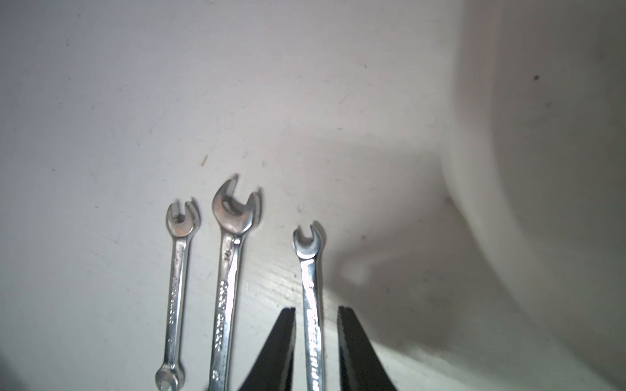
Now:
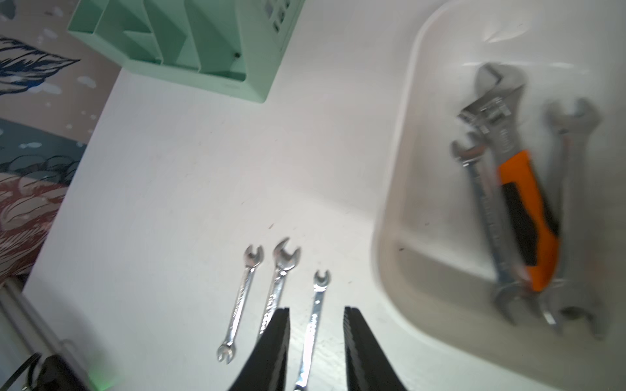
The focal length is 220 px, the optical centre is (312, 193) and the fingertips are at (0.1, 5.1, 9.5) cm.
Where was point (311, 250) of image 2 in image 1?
[281, 190]
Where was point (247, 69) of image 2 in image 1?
out of view
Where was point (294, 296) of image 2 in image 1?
[264, 274]
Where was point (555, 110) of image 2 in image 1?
out of view
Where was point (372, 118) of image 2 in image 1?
out of view
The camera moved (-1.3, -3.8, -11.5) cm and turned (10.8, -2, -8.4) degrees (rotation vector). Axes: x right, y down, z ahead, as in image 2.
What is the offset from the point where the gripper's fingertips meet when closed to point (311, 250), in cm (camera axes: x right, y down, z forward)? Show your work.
In image 1: (281, 190)
Lens distortion: small
Corrected for the turn = (281, 190) rotated by (-10.8, 2, 8.4) degrees = (286, 228)
Parallax in x = 286 − 311 = -25 px
Pixels from centre = 286 − 312 = -26 px
Depth = (focal length × move right − pixels from centre × move ahead) / parallax = (220 × (-1.3) − (-26) × (-11.5)) / (-25) = (-286 − 299) / (-25) = -585 / (-25) = 23.4 cm
Right of the camera ≈ -0.1 cm
Down from the camera ≈ 5.6 cm
Offset = (right, down, depth) − fingertips = (-0.1, 5.6, 23.4) − (0.1, 5.1, 9.5) = (-0.2, 0.5, 13.9) cm
Between the fingers? no
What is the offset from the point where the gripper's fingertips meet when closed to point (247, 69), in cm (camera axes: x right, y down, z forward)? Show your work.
In image 1: out of view, so can't triangulate
Estimated depth ≈ 25.2 cm
Right of the camera ≈ -7.5 cm
Down from the camera ≈ -13.4 cm
Offset = (right, down, depth) − fingertips = (-7.5, -13.4, 25.2) − (0.1, 5.1, 9.5) = (-7.6, -18.5, 15.7) cm
Between the fingers? no
